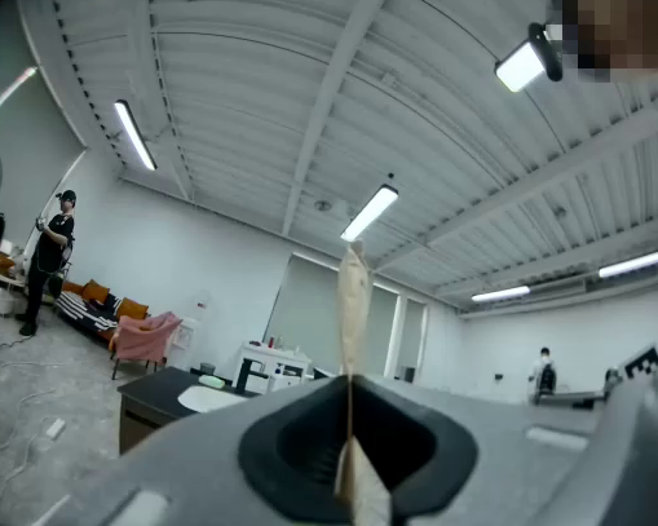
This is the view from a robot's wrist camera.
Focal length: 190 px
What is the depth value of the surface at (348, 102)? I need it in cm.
136.8
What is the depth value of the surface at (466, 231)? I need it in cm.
227.5
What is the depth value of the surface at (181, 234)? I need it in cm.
301.9
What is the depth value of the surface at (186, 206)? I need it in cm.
318.3
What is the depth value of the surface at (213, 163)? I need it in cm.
235.7
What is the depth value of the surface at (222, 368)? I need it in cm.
262.4
